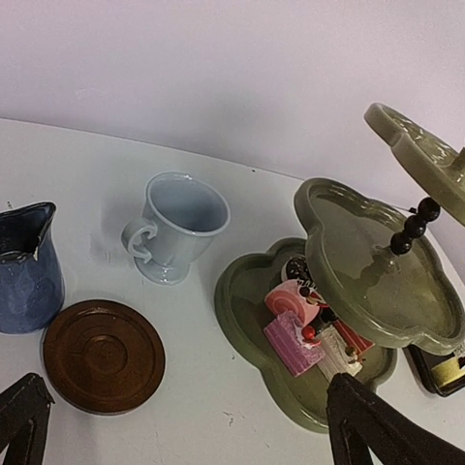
Say someone nudges the dark blue mug seen at (x=13, y=278) straight away from the middle of the picture. Would it slide right or left?
(A) left
(B) right

A

For someone standing in front of the camera and facing it, is the brown saucer seen at (x=104, y=354) to their right or left?
(A) left
(B) right

B

Would the pale mug seen at (x=185, y=213) need a longer hook than the dark blue mug seen at (x=13, y=278) to pull it in to the camera?
(A) yes
(B) no

A

Reading the picture like a line of English text, which of the dark blue mug seen at (x=13, y=278) or the pale mug seen at (x=185, y=213) would you reach last?
(A) the pale mug
(B) the dark blue mug

A

If the pale mug seen at (x=185, y=213) and the dark blue mug seen at (x=13, y=278) were towed in a line straight toward the camera, would the dark blue mug seen at (x=13, y=278) be in front?
(A) no
(B) yes

B

